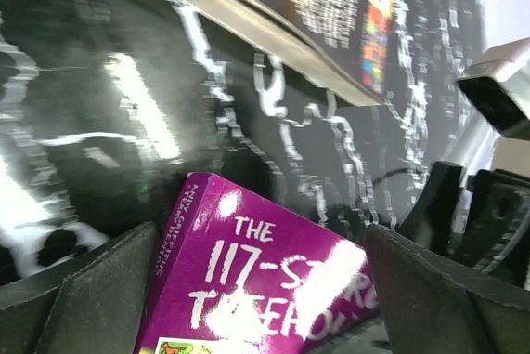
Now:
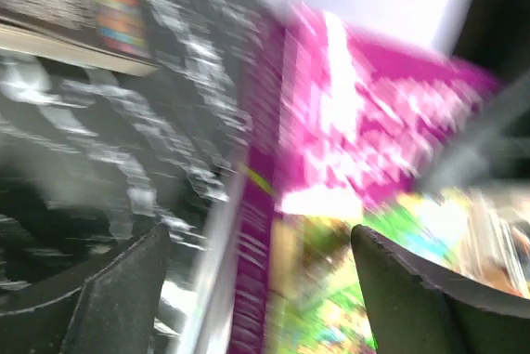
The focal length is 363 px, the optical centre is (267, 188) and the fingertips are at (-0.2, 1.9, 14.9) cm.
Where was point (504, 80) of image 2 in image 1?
out of view
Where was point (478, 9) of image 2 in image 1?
out of view
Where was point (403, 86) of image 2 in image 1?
out of view
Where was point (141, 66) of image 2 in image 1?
[366, 99]
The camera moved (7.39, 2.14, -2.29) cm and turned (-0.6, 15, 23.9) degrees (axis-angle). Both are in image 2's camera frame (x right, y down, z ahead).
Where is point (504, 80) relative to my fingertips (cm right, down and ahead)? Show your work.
Same point in image 1: out of view, so can't triangulate
Depth ≈ 17.0 cm
Right of the camera = (x − centre x) × depth / focal length = (504 − 267) × 17.0 / 363 = 11.1 cm
Down from the camera = (y − centre y) × depth / focal length = (80 − 188) × 17.0 / 363 = -5.1 cm
From the fingertips = (right, down, depth) − fingertips = (11.1, -5.1, 17.0) − (-0.2, 1.9, 14.9) = (11.3, -7.0, 2.1) cm
Would the fingertips close on that exact spot? no
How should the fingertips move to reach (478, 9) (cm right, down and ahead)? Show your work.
Same point in image 1: out of view, so can't triangulate
Depth ≈ 19.1 cm
Right of the camera = (x − centre x) × depth / focal length = (478 − 267) × 19.1 / 363 = 11.1 cm
Down from the camera = (y − centre y) × depth / focal length = (9 − 188) × 19.1 / 363 = -9.4 cm
From the fingertips = (right, down, depth) − fingertips = (11.1, -9.4, 19.1) − (-0.2, 1.9, 14.9) = (11.3, -11.3, 4.2) cm
Would the fingertips close on that exact spot? no
